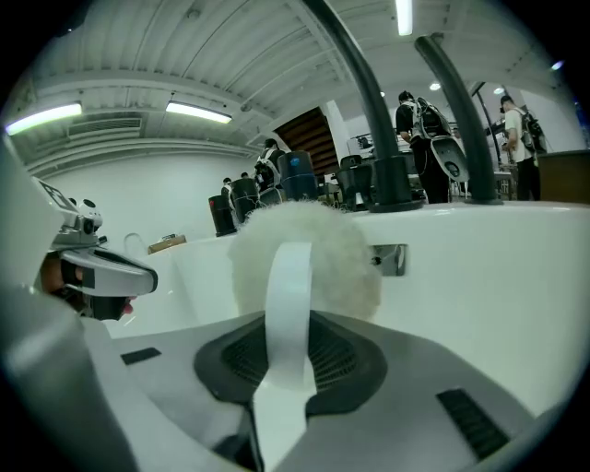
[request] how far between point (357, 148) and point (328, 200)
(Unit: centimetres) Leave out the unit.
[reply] 242.9
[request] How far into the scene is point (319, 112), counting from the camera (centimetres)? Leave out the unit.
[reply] 238.4
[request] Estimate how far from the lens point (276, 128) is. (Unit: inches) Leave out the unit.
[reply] 105.7
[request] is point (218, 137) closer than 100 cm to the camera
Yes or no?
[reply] no
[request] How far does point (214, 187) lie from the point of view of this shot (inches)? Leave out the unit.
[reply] 112.6
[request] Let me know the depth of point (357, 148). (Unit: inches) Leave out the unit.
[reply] 126.3
